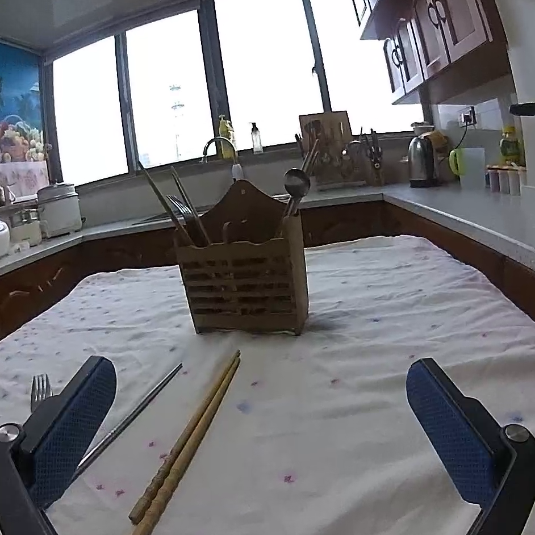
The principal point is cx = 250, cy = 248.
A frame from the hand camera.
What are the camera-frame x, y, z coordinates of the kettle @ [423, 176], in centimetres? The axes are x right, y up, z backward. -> 71.9, 35.2, -138.1
